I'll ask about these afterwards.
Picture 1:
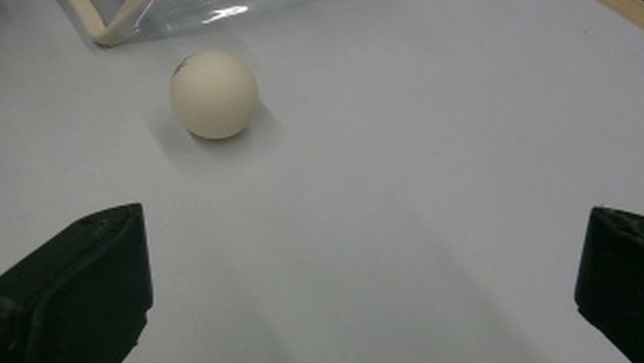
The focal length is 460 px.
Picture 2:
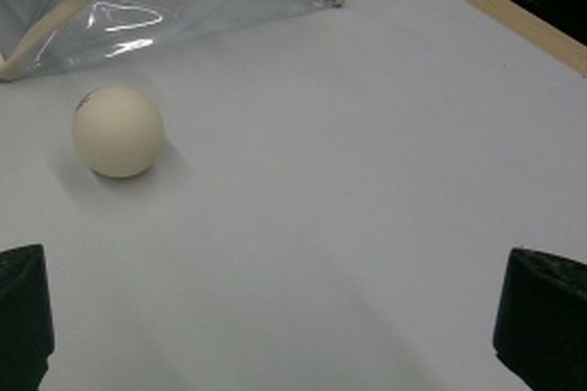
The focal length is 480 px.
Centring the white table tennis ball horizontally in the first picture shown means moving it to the right.
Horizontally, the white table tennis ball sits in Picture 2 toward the left.
